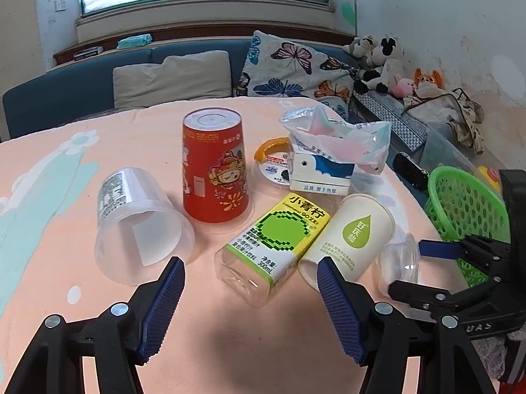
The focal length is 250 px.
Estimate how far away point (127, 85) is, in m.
0.999
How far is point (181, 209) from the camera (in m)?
0.294
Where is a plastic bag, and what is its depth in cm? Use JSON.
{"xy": [362, 145], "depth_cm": 22.7}
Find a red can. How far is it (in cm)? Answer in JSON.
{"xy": [215, 183], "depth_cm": 23.5}
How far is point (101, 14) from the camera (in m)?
1.220
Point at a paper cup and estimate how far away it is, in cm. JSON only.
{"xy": [355, 235], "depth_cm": 19.6}
